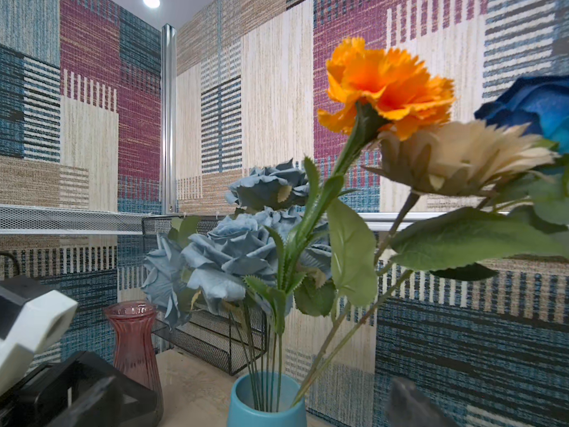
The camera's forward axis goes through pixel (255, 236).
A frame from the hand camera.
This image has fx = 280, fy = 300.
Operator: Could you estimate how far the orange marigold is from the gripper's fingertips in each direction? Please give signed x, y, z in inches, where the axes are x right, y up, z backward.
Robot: (2.5, 4.9, -1.7)
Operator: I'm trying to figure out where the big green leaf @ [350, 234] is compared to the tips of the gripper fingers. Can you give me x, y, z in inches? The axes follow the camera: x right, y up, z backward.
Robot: (2.8, 2.1, -4.2)
